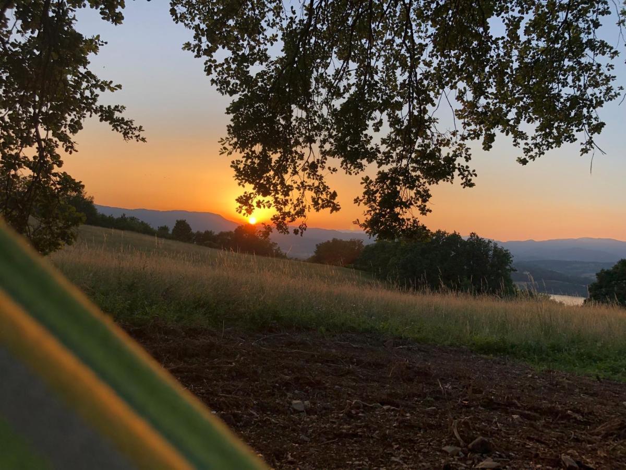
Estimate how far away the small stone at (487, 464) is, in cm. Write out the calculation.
Opposite edges: (474, 466), (500, 466)
True size ≈ 14.0 cm
Apparent size = 500 - 474 = 26 px
Focal length ≈ 410 px
Distance = focal length · true size / apparent size = 410 · 14.0 / 26 = 220.8 cm
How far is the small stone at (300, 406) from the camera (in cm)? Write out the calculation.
Opposite edges: (291, 405), (310, 406)
True size ≈ 14.3 cm
Apparent size = √((310 - 291)² + (406 - 405)²) = 19 px
Distance = focal length · true size / apparent size = 410 · 14.3 / 19 = 308.6 cm
